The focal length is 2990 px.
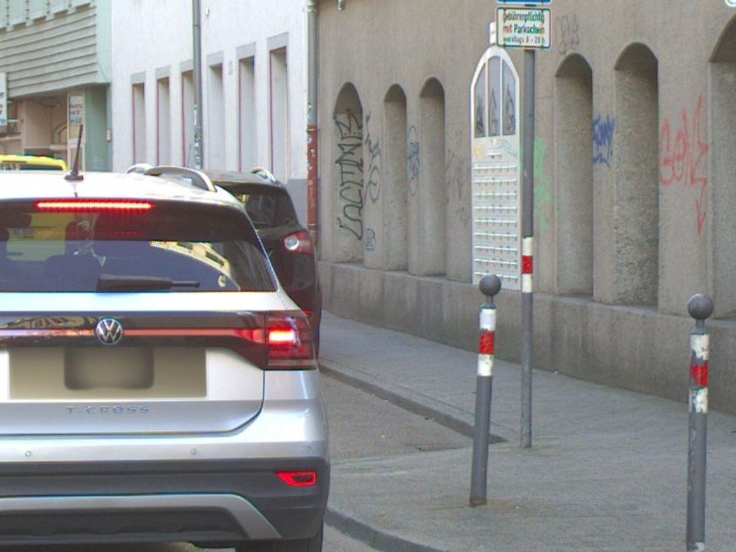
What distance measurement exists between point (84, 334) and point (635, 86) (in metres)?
11.6

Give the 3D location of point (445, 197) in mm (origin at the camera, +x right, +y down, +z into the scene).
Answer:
(722, -726, 27880)

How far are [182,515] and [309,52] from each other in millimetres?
25970

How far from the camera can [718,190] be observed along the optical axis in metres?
19.2

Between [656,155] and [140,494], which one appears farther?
[656,155]

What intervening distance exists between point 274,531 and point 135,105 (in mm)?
40048

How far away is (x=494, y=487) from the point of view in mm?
14149

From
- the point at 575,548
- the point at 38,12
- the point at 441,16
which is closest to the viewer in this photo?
the point at 575,548

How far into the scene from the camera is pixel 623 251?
70.5 feet

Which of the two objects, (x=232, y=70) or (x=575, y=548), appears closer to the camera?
(x=575, y=548)

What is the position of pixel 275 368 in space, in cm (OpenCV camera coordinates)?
(-32, 31, 1020)

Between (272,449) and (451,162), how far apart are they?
58.2 feet

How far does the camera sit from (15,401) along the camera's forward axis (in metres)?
9.91

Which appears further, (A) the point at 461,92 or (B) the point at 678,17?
(A) the point at 461,92

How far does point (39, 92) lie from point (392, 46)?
26.3 metres

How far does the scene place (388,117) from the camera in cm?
3223

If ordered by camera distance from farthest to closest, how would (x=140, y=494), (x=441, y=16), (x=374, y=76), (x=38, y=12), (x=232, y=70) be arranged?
(x=38, y=12), (x=232, y=70), (x=374, y=76), (x=441, y=16), (x=140, y=494)

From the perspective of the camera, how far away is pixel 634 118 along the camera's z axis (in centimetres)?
2122

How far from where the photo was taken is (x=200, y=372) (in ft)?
33.0

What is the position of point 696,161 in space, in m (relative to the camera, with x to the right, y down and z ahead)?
(2.15, -0.74, 19.63)

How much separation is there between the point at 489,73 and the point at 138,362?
1609 cm

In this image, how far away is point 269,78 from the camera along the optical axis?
3783 cm

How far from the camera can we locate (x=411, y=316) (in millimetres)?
29354
